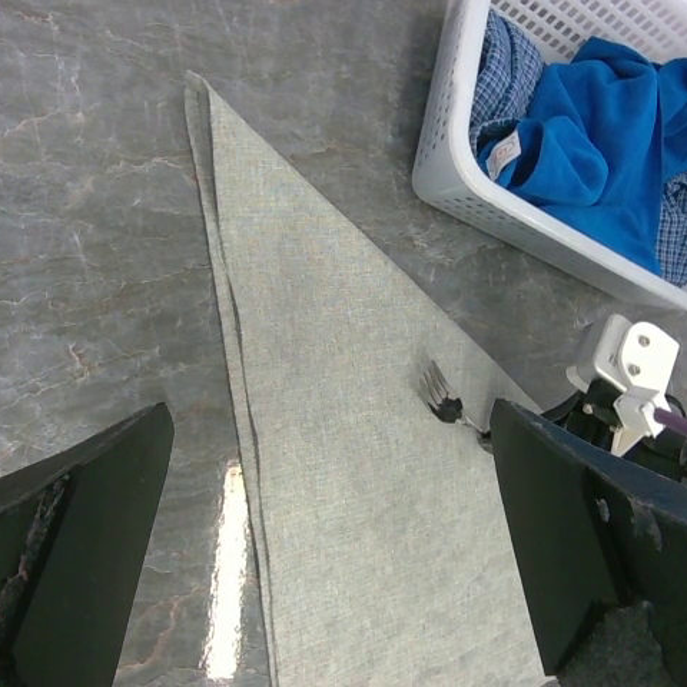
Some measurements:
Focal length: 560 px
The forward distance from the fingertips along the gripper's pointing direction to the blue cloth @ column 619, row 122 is 345 mm.
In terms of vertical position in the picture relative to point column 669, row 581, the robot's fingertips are further up.
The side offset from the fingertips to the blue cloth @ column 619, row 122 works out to 232 mm to the right.
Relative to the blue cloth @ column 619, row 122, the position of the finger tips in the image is lower.
